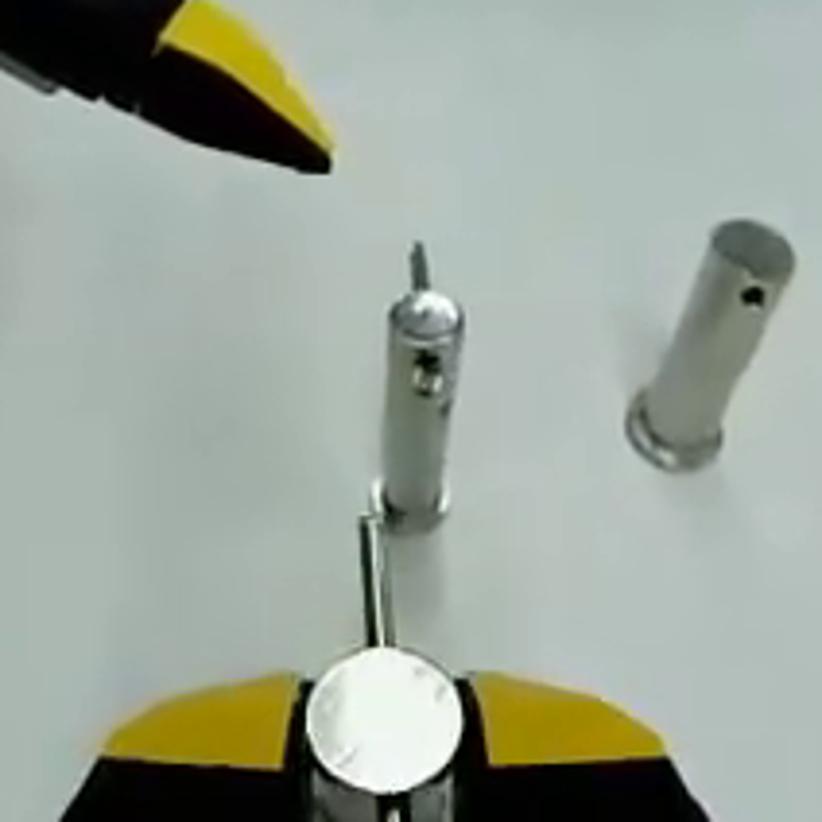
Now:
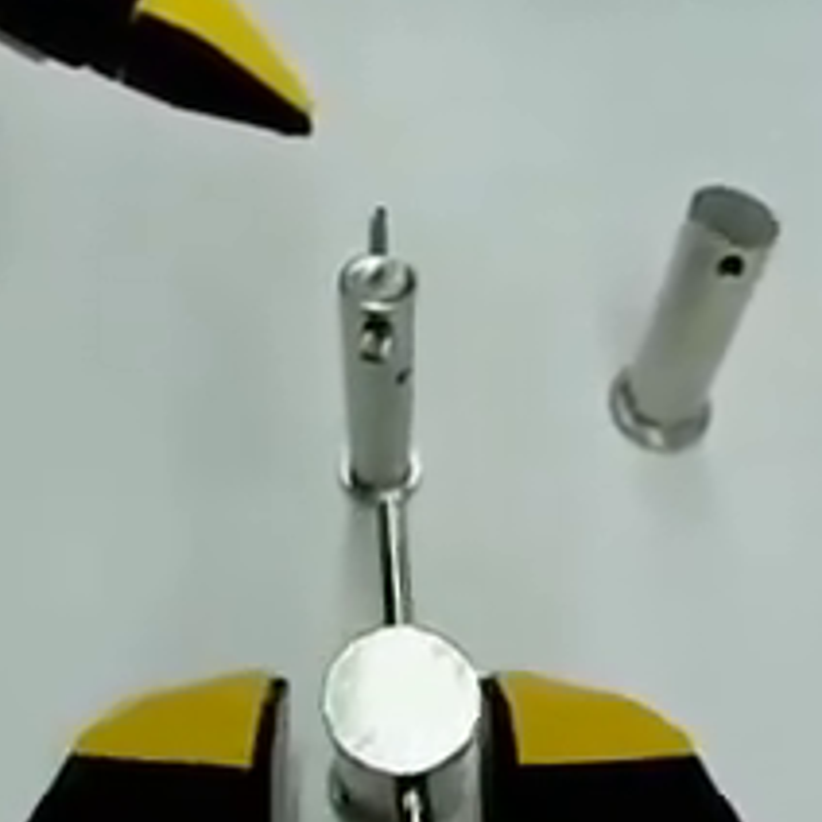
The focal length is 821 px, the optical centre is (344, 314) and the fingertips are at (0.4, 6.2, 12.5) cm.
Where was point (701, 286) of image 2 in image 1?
[721, 315]
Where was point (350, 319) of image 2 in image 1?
[400, 355]
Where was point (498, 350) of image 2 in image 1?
[517, 371]
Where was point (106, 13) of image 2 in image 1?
[127, 45]
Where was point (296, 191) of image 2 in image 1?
[292, 218]
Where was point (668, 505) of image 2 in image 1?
[682, 524]
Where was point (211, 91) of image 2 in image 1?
[231, 127]
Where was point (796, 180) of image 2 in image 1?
[803, 202]
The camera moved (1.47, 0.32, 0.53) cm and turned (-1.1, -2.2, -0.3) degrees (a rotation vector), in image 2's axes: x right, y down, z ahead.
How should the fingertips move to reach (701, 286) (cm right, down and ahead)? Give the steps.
In image 1: (721, 315)
Lens distortion: too large to triangulate
Depth ≈ 15.4 cm
Right of the camera ≈ 7.2 cm
Down from the camera ≈ -0.6 cm
Offset = (right, down, depth) - fingertips = (7.2, -0.6, 15.4) - (0.4, 6.2, 12.5) = (6.8, -6.8, 2.9) cm
Between the fingers? no
